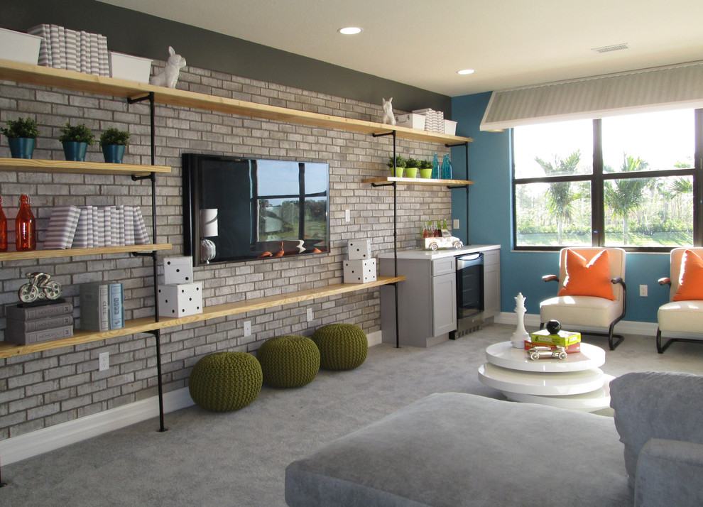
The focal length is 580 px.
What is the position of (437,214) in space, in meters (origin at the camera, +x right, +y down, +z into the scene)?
(0.97, -0.44, 6.54)

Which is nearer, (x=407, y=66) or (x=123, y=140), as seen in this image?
(x=123, y=140)

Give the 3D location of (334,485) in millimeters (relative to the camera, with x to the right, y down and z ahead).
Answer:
(-48, 670, 1676)

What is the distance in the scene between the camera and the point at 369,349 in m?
5.37

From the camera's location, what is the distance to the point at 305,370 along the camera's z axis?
13.5 ft

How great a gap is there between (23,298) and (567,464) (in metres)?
2.59

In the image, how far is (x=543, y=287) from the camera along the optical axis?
6258 mm

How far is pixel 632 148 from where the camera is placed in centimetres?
576

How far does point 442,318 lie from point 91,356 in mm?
3126

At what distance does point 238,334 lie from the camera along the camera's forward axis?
425 cm

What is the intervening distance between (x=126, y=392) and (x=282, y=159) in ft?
6.68

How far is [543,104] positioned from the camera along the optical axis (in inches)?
235

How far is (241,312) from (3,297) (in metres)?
1.40

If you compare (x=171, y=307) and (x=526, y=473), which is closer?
(x=526, y=473)

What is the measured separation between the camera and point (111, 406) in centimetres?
348

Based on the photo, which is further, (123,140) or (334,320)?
(334,320)

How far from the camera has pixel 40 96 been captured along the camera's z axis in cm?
313

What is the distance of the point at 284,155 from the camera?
14.9ft

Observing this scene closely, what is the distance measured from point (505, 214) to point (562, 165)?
783 millimetres

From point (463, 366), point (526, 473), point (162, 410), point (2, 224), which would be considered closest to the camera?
point (526, 473)

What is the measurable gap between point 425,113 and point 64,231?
3777 mm

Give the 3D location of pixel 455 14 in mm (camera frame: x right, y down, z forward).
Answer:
(684, -1570, 3811)

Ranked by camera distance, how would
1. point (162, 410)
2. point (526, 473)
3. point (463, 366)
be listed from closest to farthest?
point (526, 473), point (162, 410), point (463, 366)
